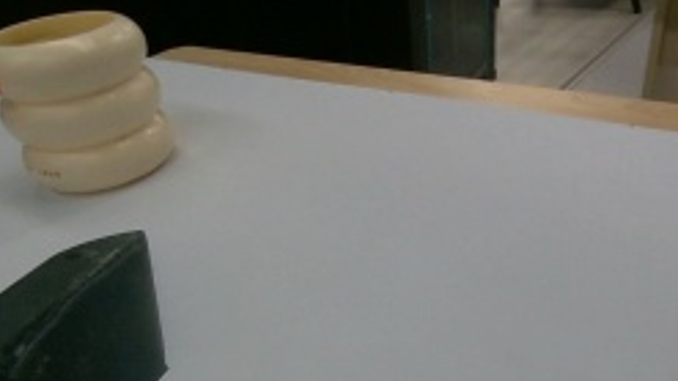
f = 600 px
1. Quick check: width of the cup at column 67, row 72? Roughly is fine.
Something like 4 inches.
2. Estimate the distance from the camera to the cup at column 67, row 72. Roughly is fine.
Looks like 14 inches.
